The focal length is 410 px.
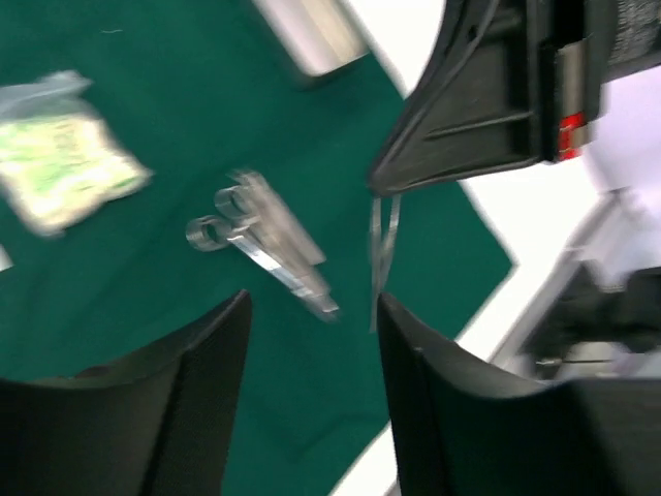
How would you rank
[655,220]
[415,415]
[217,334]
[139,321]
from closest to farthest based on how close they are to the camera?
[415,415] → [217,334] → [139,321] → [655,220]

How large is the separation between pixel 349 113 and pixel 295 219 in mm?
146

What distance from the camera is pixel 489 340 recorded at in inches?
19.23

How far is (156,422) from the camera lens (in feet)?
0.230

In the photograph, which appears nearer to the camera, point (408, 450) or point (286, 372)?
point (408, 450)

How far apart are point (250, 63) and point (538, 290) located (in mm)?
461

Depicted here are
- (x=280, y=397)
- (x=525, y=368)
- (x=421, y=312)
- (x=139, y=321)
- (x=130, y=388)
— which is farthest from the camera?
(x=525, y=368)

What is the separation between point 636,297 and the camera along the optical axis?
44.7cm

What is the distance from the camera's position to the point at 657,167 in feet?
2.057

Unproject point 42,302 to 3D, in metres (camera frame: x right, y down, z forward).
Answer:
(-0.210, 0.038, 0.293)

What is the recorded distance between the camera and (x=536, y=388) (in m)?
0.071

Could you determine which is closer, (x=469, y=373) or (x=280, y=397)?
(x=469, y=373)

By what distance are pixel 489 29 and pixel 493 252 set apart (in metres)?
0.390

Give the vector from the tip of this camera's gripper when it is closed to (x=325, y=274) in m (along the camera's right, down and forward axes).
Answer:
(0.003, 0.006, 0.254)

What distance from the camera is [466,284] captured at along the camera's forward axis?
486mm

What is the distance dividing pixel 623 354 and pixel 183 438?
72.1 cm

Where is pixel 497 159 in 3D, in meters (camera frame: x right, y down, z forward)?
(0.083, -0.045, 0.198)

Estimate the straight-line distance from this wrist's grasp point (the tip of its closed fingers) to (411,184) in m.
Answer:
0.084

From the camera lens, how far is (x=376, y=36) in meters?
0.494

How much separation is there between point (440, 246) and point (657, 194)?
44.6cm

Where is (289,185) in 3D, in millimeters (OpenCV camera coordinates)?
(-39, -65, 402)

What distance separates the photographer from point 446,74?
178 millimetres

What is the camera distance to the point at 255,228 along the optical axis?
372 mm

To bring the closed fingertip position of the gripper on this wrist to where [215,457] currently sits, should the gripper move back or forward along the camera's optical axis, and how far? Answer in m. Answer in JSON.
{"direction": "back", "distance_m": 0.044}

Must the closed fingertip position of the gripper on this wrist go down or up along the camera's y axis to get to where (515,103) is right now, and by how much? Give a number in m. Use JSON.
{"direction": "up", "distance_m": 0.085}

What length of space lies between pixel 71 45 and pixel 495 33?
33.7 cm

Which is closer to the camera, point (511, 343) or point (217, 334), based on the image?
point (217, 334)
